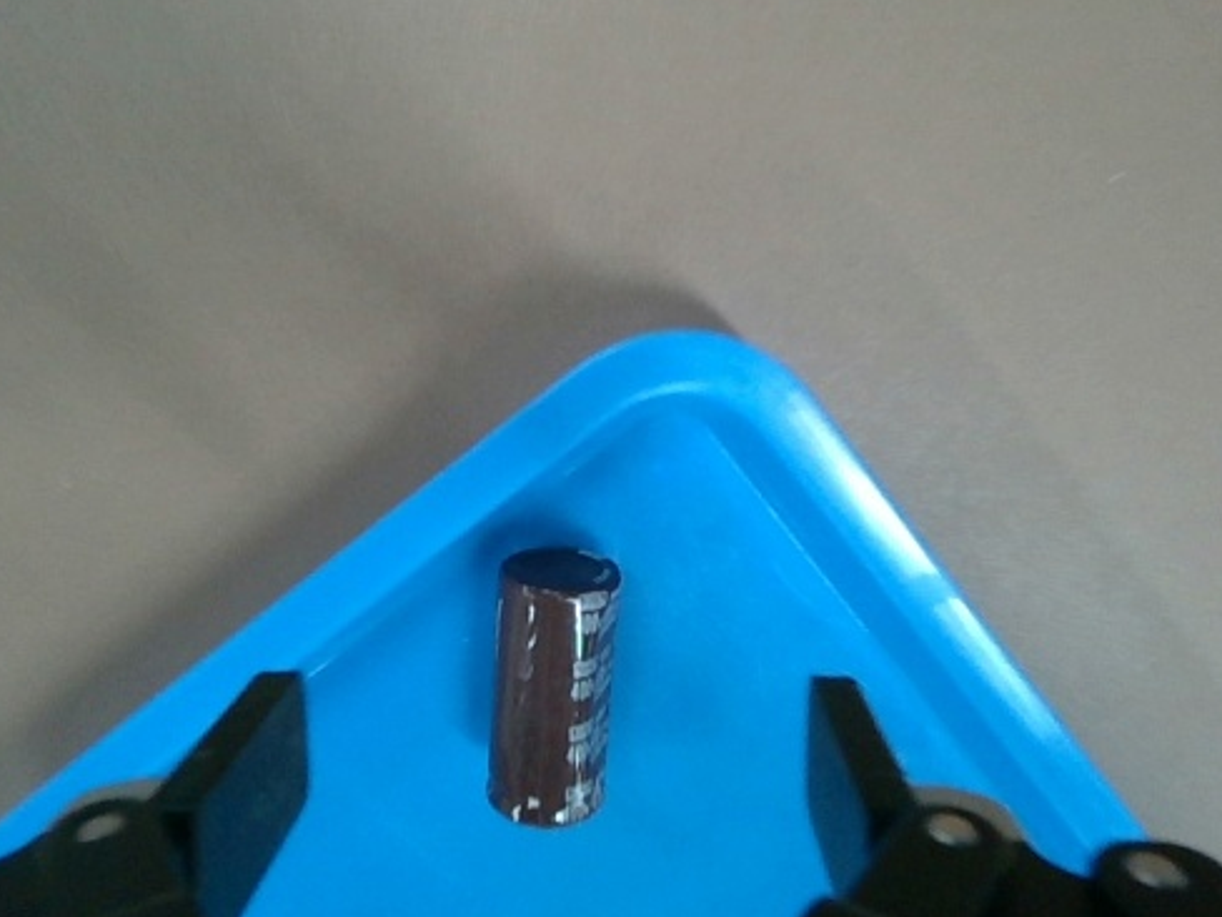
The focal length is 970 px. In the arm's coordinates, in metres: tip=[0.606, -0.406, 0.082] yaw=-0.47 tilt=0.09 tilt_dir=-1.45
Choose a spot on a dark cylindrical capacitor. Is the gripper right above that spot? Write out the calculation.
Dark cylindrical capacitor: pixel (554, 685)
Going straight down, the gripper lands at: (558, 603)
Gap right in the picture ≈ -0.002 m
Gap up in the picture ≈ -0.020 m
Picture right, in the arm's axes = (cos(yaw), sin(yaw)) = (cos(-0.47), sin(-0.47)) = (0.892, -0.453)
Picture up, in the arm's axes = (-sin(yaw), cos(yaw)) = (0.453, 0.892)
Move = gap right × picture right + gap up × picture up = -0.002 × (0.892, -0.453) + (-0.020) × (0.453, 0.892) = (-0.011, -0.017) m
Goal = tip + move = (0.606, -0.406) + (-0.011, -0.017) = (0.595, -0.423) m
Length of the move = √((-0.011)² + (-0.017)²) = 0.02025 m
Lined up (within 0.02 m)? 0.02025 ≥ 0.02, so no
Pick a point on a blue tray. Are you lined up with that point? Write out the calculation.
Blue tray: pixel (709, 374)
Going straight down, the gripper lands at: (558, 603)
Gap right in the picture ≈ 0.034 m
Gap up in the picture ≈ 0.053 m
Picture right, in the arm's axes = (cos(yaw), sin(yaw)) = (cos(-0.47), sin(-0.47)) = (0.892, -0.453)
Picture up, in the arm's axes = (-sin(yaw), cos(yaw)) = (0.453, 0.892)
Move = gap right × picture right + gap up × picture up = 0.034 × (0.892, -0.453) + 0.053 × (0.453, 0.892) = (0.054, 0.032) m
Goal = tip + move = (0.606, -0.406) + (0.054, 0.032) = (0.660, -0.374) m
Length of the move = √(0.054² + 0.032²) = 0.063 m
Lined up (within 0.02 m)? 0.063 ≥ 0.02, so no
